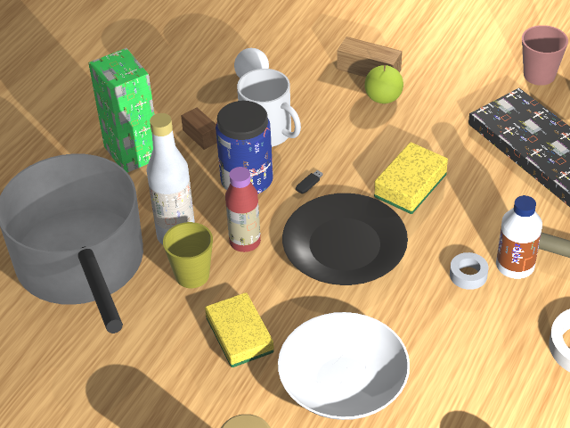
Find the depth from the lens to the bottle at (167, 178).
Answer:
5.7 ft
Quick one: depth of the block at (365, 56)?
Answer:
6.8 ft
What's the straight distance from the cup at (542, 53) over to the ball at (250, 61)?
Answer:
1.6 ft
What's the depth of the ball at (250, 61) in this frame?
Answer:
6.7 ft
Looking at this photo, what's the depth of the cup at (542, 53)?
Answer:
6.6 ft
